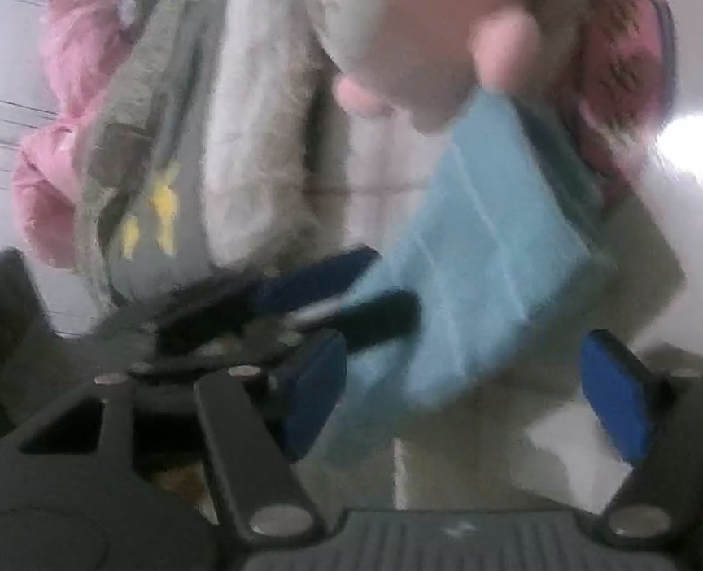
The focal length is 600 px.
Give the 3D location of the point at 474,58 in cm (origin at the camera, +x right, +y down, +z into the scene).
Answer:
(3.7, -7.1, 18.0)

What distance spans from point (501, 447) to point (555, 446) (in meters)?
0.025

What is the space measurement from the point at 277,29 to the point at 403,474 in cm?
25.5

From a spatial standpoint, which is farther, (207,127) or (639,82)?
(207,127)

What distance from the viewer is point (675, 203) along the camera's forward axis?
0.158 meters

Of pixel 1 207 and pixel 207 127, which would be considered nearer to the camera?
pixel 207 127

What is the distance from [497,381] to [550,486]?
0.044 m

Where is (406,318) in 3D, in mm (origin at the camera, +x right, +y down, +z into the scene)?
(19, 11, 214)

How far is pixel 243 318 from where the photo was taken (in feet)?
0.876

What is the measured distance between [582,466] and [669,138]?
10.9 centimetres

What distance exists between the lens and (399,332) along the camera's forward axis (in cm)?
21.5

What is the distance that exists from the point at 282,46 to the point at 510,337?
24.1cm

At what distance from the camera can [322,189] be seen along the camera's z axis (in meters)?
0.349

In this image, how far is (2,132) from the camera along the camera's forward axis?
2620 millimetres

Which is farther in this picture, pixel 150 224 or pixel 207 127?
pixel 150 224

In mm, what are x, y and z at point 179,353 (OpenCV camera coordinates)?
(-73, 29, 251)

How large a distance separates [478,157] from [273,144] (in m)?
0.173

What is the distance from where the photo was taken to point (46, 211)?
1140 millimetres

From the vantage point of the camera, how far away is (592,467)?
7.22 inches

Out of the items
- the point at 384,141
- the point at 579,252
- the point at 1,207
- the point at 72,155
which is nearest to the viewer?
the point at 579,252

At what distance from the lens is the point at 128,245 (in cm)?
60.7

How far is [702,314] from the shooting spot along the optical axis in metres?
0.150

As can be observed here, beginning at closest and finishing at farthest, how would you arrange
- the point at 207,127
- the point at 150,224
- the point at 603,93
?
the point at 603,93 → the point at 207,127 → the point at 150,224
